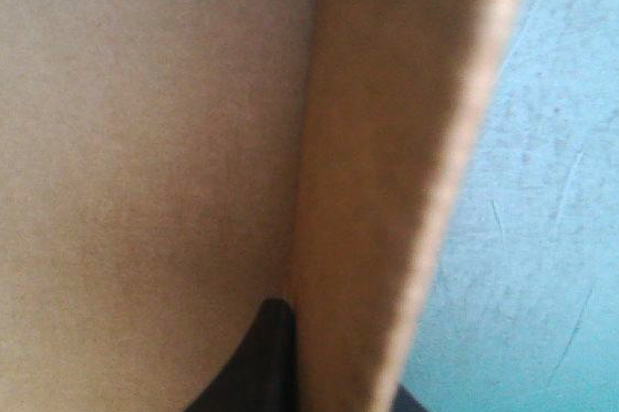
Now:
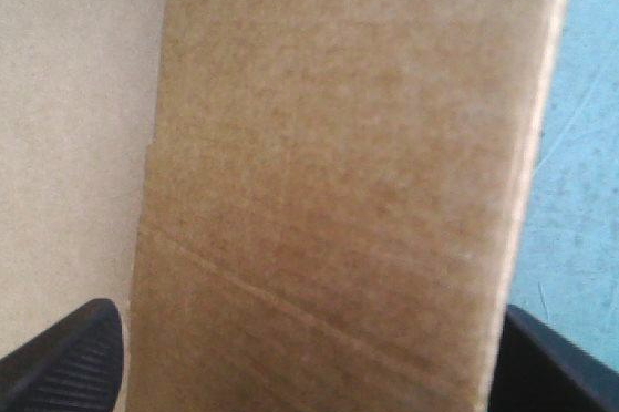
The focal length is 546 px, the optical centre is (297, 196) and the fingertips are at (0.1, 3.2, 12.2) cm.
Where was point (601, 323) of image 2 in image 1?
[550, 234]
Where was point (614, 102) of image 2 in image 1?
[551, 28]
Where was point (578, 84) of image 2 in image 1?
[519, 13]
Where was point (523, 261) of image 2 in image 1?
[477, 181]
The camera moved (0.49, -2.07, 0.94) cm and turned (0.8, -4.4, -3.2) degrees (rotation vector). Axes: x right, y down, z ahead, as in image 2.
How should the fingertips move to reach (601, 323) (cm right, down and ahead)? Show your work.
In image 1: (550, 234)
Lens distortion: small
With the camera's turn undone = (550, 234) rotated by (-0.8, 4.4, 3.2) degrees = (600, 259)
Shift in y = 259 − 323 = -64 px
Pixels from centre = 259 − 196 = 63 px
Depth = (focal length × move down − pixels from centre × move ahead) / shift = (546 × (-2.07) − 63 × 0.94) / (-64) = (-1130.22 − 59.22) / (-64) = -1189.44 / (-64) = 18.6 cm
Right of the camera = (x − centre x) × depth / focal length = (601 − 297) × 18.6 / 546 = 10.4 cm
Down from the camera = (y − centre y) × depth / focal length = (323 − 196) × 18.6 / 546 = 4.3 cm
Offset = (right, down, depth) − fingertips = (10.4, 4.3, 18.6) − (0.1, 3.2, 12.2) = (10.3, 1.1, 6.4) cm
Between the fingers? no
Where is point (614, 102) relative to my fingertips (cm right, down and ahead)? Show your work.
In image 1: (551, 28)
Lens distortion: small
With the camera's turn undone = (551, 28) rotated by (-0.8, 4.4, 3.2) degrees = (612, 46)
Shift in y = 46 − 102 = -56 px
Pixels from centre = 46 − 196 = -150 px
Depth = (focal length × move down − pixels from centre × move ahead) / shift = (546 × (-2.07) − (-150) × 0.94) / (-56) = (-1130.22 − (-141)) / (-56) = -989.22 / (-56) = 17.7 cm
Right of the camera ≈ 10.1 cm
Down from the camera ≈ -3.0 cm
Offset = (right, down, depth) − fingertips = (10.1, -3.0, 17.7) − (0.1, 3.2, 12.2) = (10.0, -6.2, 5.5) cm
Between the fingers? no
